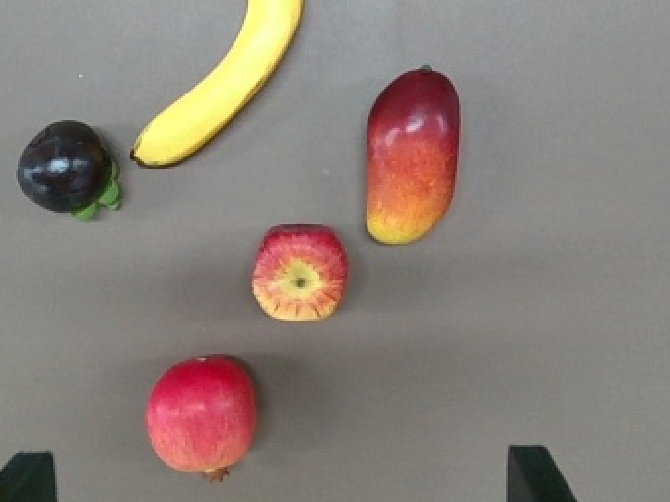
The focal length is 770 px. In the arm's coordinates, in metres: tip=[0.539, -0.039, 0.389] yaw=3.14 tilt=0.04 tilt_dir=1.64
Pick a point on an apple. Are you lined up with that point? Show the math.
Apple: pixel (300, 272)
Spot straight below the gripper: (320, 194)
Gap right in the picture ≈ -0.013 m
Gap up in the picture ≈ -0.042 m
Picture right, in the arm's axes = (cos(yaw), sin(yaw)) = (cos(3.14), sin(3.14)) = (-1.000, 0.002)
Picture up, in the arm's axes = (-sin(yaw), cos(yaw)) = (-0.002, -1.000)
Move = gap right × picture right + gap up × picture up = -0.013 × (-1.000, 0.002) + (-0.042) × (-0.002, -1.000) = (0.013, 0.042) m
Target = tip + move = (0.539, -0.039) + (0.013, 0.042) = (0.552, 0.003) m
Distance to move = √(0.013² + 0.042²) = 0.044 m
Lined up (within 0.02 m)? 0.044 ≥ 0.02, so no
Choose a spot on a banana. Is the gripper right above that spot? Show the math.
Banana: pixel (265, 38)
Spot straight below the gripper: (320, 194)
Gap right in the picture ≈ -0.033 m
Gap up in the picture ≈ 0.112 m
Picture right, in the arm's axes = (cos(yaw), sin(yaw)) = (cos(3.14), sin(3.14)) = (-1.000, 0.002)
Picture up, in the arm's axes = (-sin(yaw), cos(yaw)) = (-0.002, -1.000)
Move = gap right × picture right + gap up × picture up = -0.033 × (-1.000, 0.002) + 0.112 × (-0.002, -1.000) = (0.033, -0.112) m
Target = tip + move = (0.539, -0.039) + (0.033, -0.112) = (0.572, -0.151) m
Distance to move = √(0.033² + (-0.112)²) = 0.117 m
Lined up (within 0.02 m)? 0.117 ≥ 0.02, so no
